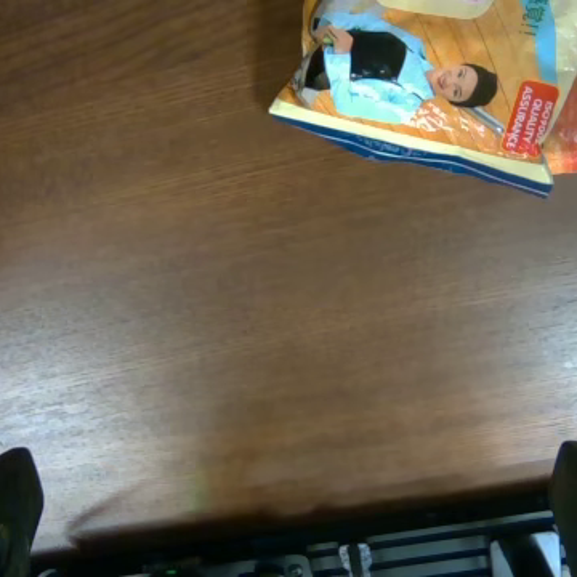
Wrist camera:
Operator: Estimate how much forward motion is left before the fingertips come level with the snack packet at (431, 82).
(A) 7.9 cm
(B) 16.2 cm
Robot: (B) 16.2 cm
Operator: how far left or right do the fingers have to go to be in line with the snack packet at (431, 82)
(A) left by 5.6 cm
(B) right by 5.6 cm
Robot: (B) right by 5.6 cm
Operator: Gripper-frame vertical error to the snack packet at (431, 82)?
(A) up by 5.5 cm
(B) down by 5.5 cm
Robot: (A) up by 5.5 cm
